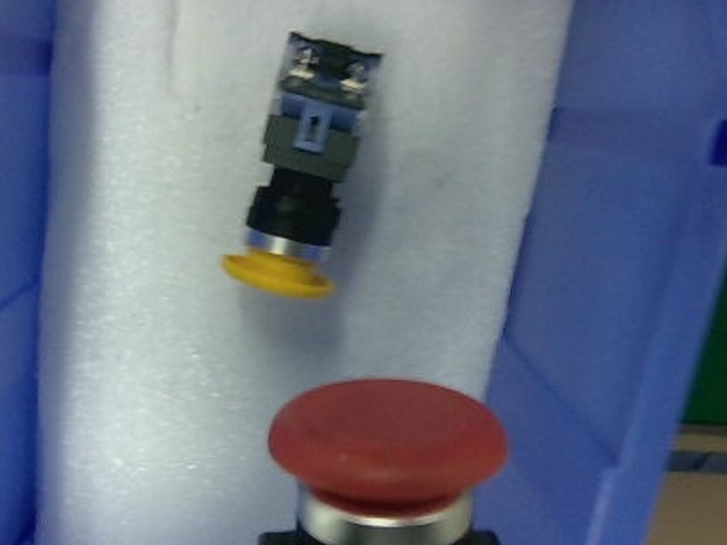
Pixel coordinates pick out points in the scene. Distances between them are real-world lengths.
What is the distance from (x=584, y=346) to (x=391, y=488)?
0.443 feet

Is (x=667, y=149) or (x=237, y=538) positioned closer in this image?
(x=667, y=149)

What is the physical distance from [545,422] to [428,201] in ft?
0.288

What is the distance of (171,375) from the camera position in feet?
0.986

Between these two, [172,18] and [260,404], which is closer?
[172,18]

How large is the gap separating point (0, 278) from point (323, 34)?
0.133 metres

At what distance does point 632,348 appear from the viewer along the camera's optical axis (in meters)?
0.214

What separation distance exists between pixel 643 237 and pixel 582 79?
76mm

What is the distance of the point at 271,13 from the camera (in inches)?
11.05

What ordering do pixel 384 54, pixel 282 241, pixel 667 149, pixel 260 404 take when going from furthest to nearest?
pixel 260 404 → pixel 384 54 → pixel 282 241 → pixel 667 149

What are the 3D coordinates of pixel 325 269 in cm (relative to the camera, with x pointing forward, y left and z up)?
(30.0, 1.4, 0.1)

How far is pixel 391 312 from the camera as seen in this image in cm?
30.6

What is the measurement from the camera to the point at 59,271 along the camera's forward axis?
28.8 centimetres

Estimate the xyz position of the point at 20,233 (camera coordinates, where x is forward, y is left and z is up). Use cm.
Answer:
(26.6, 11.2, 1.3)

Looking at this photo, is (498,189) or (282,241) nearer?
(282,241)

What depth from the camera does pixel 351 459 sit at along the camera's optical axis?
12.3 cm

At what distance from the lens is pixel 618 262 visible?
9.04 inches

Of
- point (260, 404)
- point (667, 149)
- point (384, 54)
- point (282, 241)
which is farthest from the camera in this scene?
point (260, 404)

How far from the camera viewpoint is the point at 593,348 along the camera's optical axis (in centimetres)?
23.7

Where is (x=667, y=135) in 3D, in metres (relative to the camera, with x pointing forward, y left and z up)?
(0.213, -0.075, 0.034)

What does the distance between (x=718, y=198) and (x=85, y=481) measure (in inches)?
9.26

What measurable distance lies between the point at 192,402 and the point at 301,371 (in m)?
0.042

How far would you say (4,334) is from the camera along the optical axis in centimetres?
26.1
